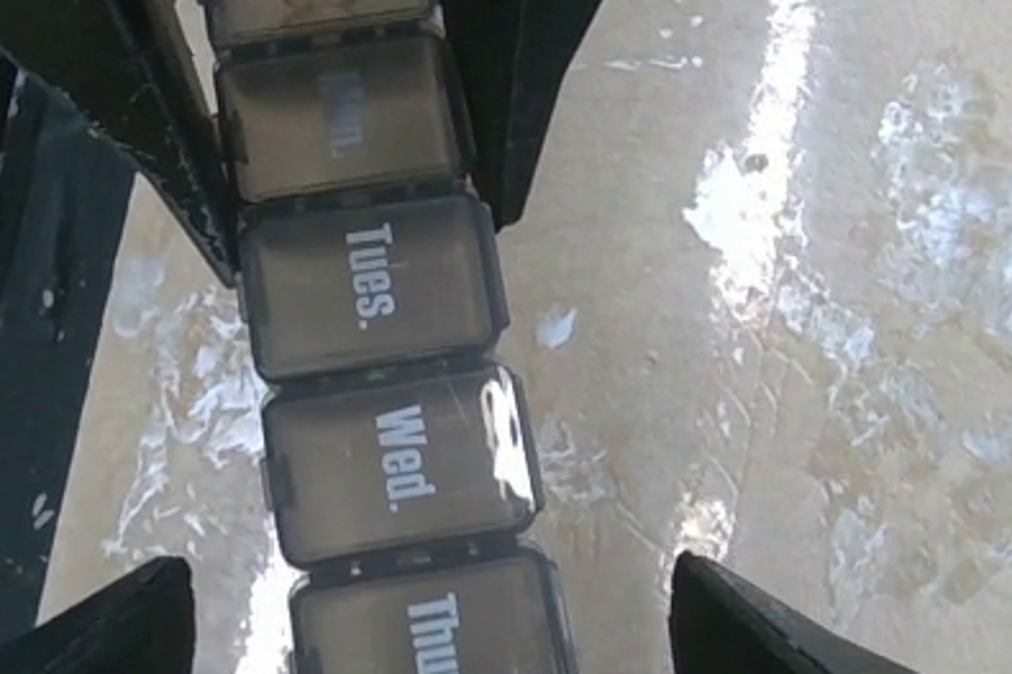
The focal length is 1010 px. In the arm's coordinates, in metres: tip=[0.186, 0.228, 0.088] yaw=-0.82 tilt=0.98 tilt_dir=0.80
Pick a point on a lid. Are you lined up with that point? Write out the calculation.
Lid: pixel (413, 460)
Going straight down, the gripper lands at: (428, 577)
Error right in the image ≈ -0.003 m
Error up in the image ≈ 0.018 m
Image right, in the arm's axes = (cos(yaw), sin(yaw)) = (cos(-0.82), sin(-0.82)) = (0.682, -0.731)
Image up, in the arm's axes = (-sin(yaw), cos(yaw)) = (0.731, 0.682)
Move = error right * image right + error up * image up = -0.003 * (0.682, -0.731) + 0.018 * (0.731, 0.682) = (0.011, 0.014) m
New position = tip + move = (0.186, 0.228) + (0.011, 0.014) = (0.197, 0.242) m
Distance to move = sqrt(0.011^2 + 0.014^2) = 0.018 m
Lined up (within 0.02 m)? 0.018 < 0.02, so yes
